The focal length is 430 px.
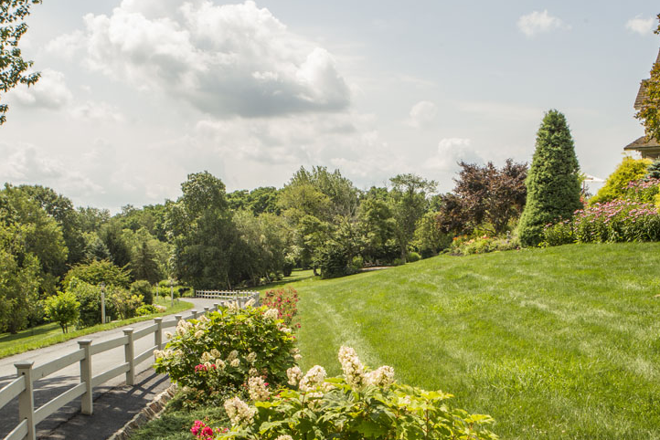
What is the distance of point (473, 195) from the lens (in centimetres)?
1983

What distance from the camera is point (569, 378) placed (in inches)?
187

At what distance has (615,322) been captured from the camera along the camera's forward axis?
5.90 meters

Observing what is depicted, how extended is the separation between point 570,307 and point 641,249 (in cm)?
360

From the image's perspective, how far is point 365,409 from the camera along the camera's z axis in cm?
208

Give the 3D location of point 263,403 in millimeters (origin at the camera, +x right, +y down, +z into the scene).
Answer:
(-352, 978, 2283)

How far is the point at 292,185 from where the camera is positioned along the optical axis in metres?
57.5

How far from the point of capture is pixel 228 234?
4679 cm

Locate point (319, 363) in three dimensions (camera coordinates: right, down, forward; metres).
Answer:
(-0.17, 2.45, 7.29)

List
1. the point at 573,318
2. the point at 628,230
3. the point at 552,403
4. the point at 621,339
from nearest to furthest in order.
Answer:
1. the point at 552,403
2. the point at 621,339
3. the point at 573,318
4. the point at 628,230

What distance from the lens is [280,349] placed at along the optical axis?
562 cm

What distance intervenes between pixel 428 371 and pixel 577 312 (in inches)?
111

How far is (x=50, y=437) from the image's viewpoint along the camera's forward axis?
4.86 meters

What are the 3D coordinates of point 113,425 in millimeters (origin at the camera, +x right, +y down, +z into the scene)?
(-2671, 2556, 5350)

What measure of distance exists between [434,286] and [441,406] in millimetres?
9062

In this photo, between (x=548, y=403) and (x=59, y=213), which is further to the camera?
(x=59, y=213)

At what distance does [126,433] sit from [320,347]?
4161mm

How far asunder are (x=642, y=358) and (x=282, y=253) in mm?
45710

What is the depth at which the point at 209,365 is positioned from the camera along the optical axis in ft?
17.3

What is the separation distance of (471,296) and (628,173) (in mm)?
11375

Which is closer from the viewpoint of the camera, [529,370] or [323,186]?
[529,370]

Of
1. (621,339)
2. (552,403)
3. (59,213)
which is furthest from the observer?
(59,213)

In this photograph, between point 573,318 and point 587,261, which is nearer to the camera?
point 573,318
